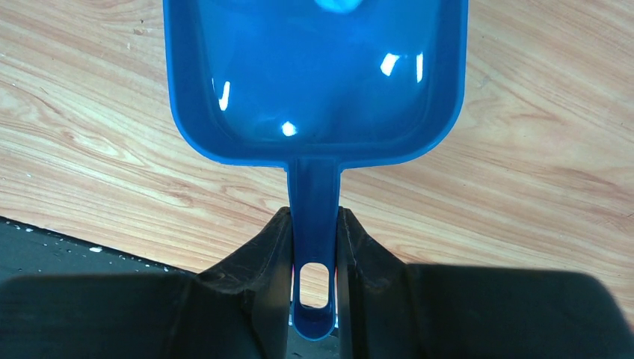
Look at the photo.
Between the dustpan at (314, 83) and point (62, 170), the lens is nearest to the dustpan at (314, 83).
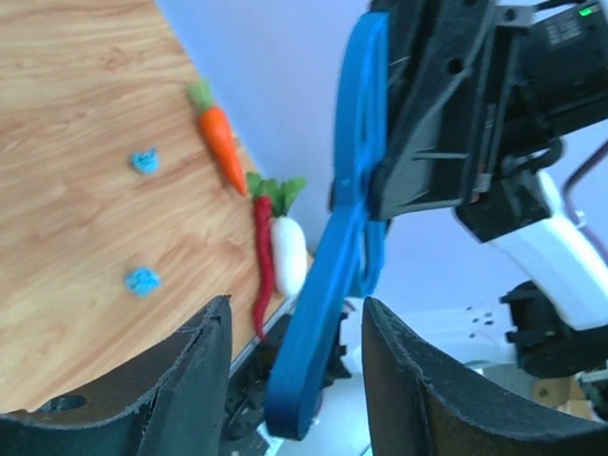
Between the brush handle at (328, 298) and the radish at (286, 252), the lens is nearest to the brush handle.
